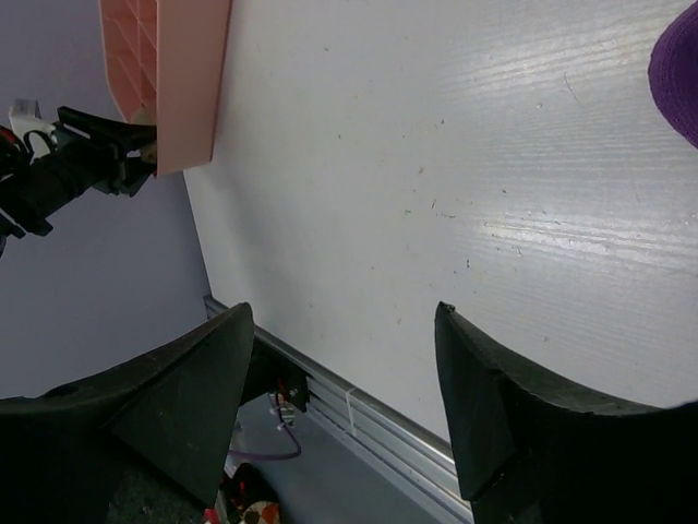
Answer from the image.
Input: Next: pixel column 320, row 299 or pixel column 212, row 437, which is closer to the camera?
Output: Pixel column 212, row 437
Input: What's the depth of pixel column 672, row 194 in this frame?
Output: Approx. 204 millimetres
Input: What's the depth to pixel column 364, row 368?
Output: Approx. 476 millimetres
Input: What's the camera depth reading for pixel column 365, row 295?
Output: Approx. 436 millimetres
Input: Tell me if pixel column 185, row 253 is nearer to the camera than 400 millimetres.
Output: No
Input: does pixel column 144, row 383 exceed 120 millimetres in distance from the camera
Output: No
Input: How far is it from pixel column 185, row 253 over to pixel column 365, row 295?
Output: Approx. 552 millimetres
